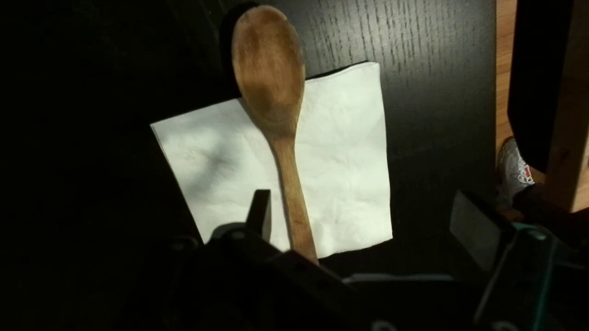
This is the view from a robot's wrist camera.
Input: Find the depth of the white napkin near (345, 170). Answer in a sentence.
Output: Measured from the camera, the white napkin near (345, 170) is 28.6 centimeters away.
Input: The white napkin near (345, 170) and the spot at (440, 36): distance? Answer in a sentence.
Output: A straight line from the white napkin near (345, 170) to the spot at (440, 36) would be 12.6 centimeters long.
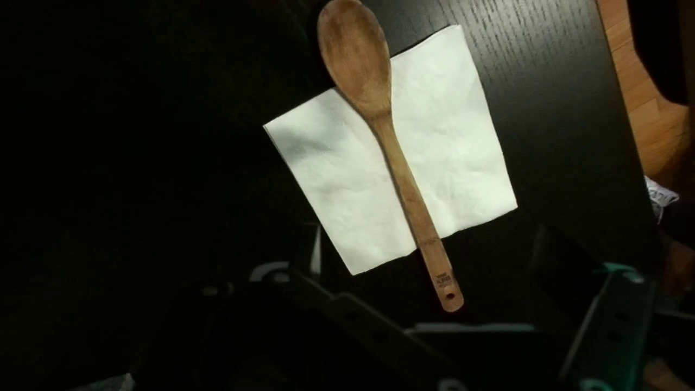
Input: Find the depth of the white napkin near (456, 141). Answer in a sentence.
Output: Measured from the camera, the white napkin near (456, 141) is 33.6 centimeters away.
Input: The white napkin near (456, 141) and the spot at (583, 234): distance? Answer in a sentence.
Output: A straight line from the white napkin near (456, 141) to the spot at (583, 234) would be 16.9 centimeters long.
